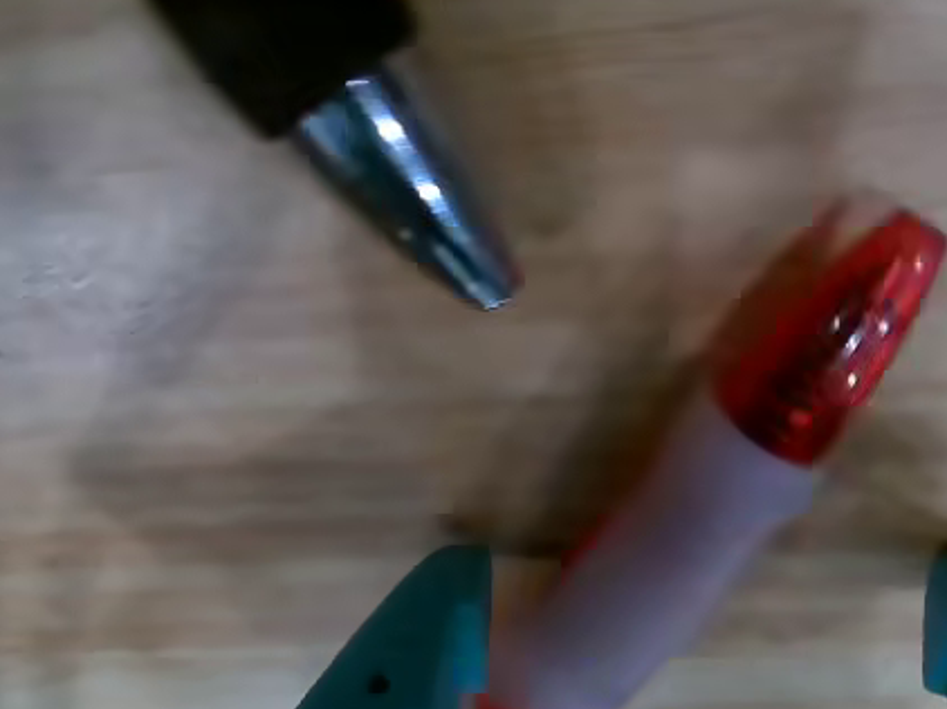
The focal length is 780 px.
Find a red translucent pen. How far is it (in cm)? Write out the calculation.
Location: (815, 346)
Endpoints: (618, 505), (731, 586)
Apparent size = sqrt((731 - 618)**2 + (586 - 505)**2) = 139 px
Real size ~ 1.9 cm
Depth = focal length * real size / apparent size = 780 * 1.9 / 139 = 10.7 cm
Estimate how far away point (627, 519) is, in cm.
11.2
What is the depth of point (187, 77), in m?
0.108
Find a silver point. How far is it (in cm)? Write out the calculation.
Location: (402, 178)
Endpoints: (335, 97), (504, 303)
Apparent size = sqrt((504 - 335)**2 + (303 - 97)**2) = 266 px
Real size ~ 3.4 cm
Depth = focal length * real size / apparent size = 780 * 3.4 / 266 = 10.0 cm
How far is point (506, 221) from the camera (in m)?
0.109
